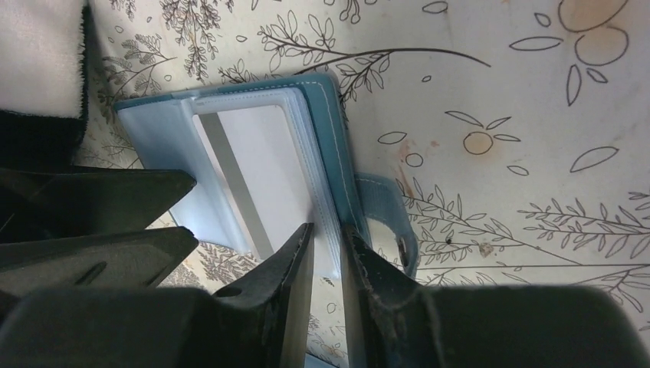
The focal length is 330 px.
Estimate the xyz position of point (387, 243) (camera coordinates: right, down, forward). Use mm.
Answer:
(26, 24, 146)

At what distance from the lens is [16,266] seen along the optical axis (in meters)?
0.119

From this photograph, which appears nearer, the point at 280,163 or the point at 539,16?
the point at 539,16

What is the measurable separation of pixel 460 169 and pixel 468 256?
3.8 centimetres

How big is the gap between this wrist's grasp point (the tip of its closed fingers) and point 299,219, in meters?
0.015

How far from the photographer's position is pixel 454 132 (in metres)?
0.106

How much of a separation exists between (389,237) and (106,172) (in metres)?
0.153

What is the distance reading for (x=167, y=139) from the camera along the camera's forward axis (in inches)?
7.36

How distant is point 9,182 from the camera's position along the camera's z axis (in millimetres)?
161

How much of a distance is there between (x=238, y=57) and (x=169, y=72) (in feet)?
0.172

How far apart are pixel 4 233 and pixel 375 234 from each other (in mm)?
189

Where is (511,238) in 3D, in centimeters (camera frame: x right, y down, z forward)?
(6.3, 1.7, 11.4)

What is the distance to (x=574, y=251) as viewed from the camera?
105 millimetres

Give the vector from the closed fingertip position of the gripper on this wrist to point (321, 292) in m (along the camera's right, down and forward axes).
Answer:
(-0.003, 0.043, 0.046)

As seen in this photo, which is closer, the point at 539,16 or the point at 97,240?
the point at 539,16

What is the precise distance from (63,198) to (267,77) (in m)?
0.132

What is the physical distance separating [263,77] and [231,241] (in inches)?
4.51

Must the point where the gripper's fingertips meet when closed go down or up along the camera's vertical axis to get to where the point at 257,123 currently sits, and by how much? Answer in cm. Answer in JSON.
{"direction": "up", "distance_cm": 4.5}

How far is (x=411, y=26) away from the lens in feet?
0.318

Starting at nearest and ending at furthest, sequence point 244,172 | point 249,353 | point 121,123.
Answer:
point 249,353
point 244,172
point 121,123

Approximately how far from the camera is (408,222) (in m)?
0.130

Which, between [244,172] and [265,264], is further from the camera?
[244,172]

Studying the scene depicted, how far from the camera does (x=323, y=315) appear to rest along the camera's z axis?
8.18 inches

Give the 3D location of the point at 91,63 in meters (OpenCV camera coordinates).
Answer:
(-0.147, -0.078, 0.204)

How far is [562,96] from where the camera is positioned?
86 millimetres

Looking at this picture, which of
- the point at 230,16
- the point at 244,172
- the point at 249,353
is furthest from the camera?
the point at 244,172

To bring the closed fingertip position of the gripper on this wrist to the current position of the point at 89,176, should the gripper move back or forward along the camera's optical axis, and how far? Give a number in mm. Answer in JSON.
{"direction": "forward", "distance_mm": 24}
